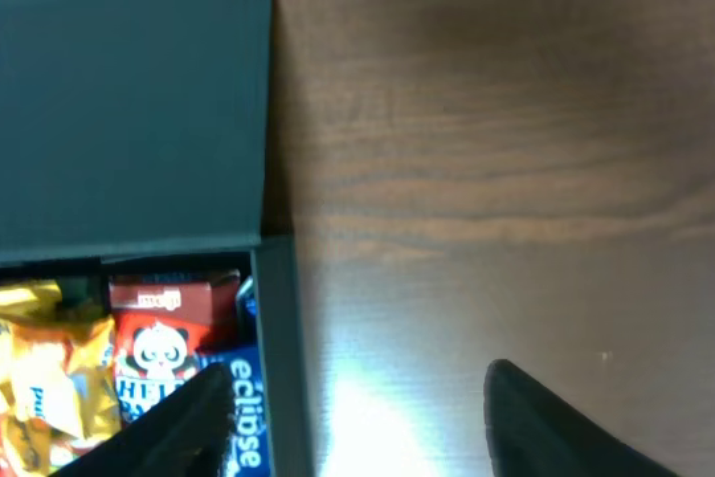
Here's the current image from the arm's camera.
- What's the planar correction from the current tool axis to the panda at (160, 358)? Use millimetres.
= left by 111, down by 92
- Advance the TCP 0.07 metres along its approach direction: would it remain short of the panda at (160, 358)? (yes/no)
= yes
